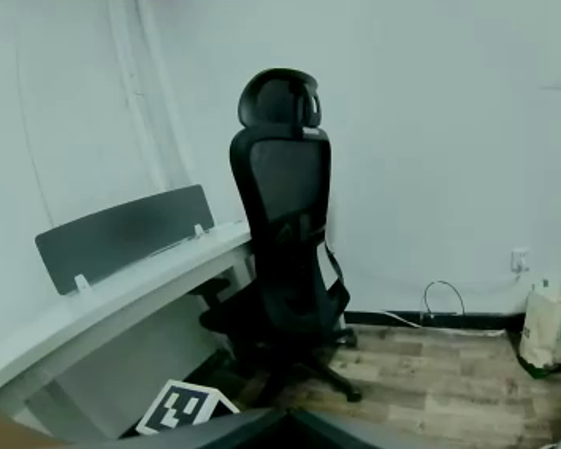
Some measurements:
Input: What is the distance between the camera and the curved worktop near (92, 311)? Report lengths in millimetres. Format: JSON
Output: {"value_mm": 347}
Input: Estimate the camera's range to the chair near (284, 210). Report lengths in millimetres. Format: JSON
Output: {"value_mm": 744}
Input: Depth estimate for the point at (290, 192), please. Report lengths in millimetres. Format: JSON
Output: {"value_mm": 758}
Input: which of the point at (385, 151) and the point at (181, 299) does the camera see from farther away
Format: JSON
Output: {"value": "point at (181, 299)"}
